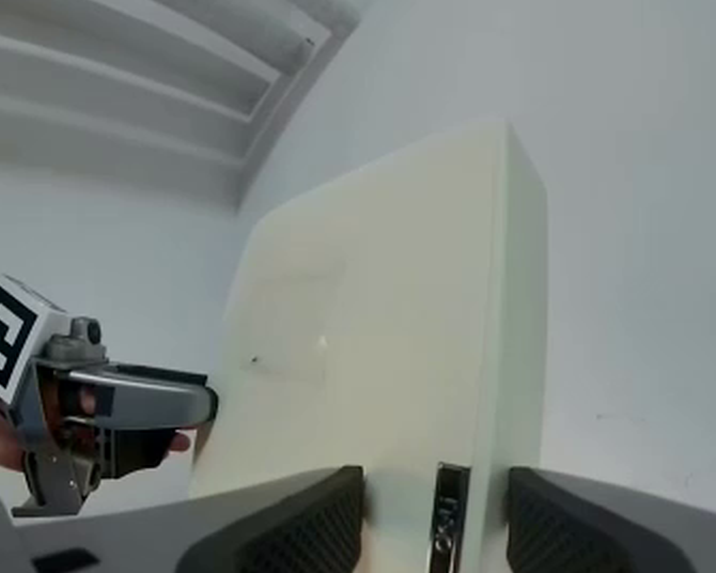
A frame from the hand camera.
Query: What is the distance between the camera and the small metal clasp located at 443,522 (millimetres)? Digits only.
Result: 88
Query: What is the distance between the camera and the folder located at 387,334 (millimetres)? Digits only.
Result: 124
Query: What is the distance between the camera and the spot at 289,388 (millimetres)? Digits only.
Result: 151
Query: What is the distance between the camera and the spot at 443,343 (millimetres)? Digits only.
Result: 109
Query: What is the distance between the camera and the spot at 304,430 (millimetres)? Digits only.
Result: 138
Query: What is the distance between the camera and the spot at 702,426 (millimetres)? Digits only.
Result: 249
